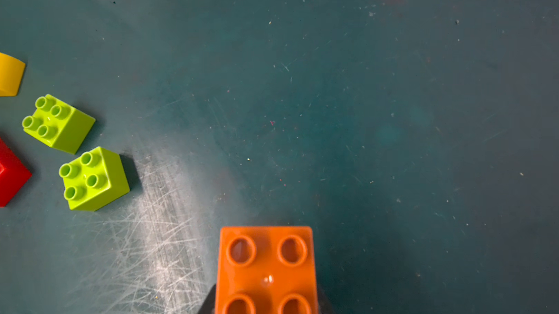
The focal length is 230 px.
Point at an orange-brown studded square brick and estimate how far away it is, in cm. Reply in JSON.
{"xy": [266, 304], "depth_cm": 6.7}
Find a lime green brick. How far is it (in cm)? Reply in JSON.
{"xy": [59, 125], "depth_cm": 17.9}
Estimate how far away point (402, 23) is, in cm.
18.8
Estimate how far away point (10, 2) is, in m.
0.26
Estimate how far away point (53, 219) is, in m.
0.18
